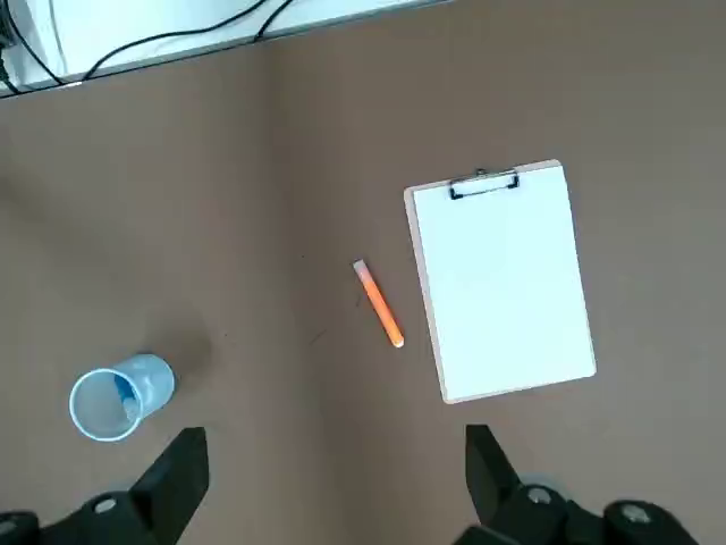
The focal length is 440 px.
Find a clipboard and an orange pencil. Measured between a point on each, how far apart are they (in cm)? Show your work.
Clipboard: pixel (499, 285), depth ≈ 61.2 cm
Orange pencil: pixel (379, 303), depth ≈ 61.2 cm
Gap across the image ≈ 16.9 cm
Depth gap = 61.2 - 61.2 = 0.0 cm
Total distance = √(gap across the image² + depth gap²) = √(16.9² + 0.0²) = 16.9 cm
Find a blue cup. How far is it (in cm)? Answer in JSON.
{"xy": [151, 383], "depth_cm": 56.6}
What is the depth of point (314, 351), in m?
0.621
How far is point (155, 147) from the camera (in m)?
0.613
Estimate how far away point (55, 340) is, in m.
0.625
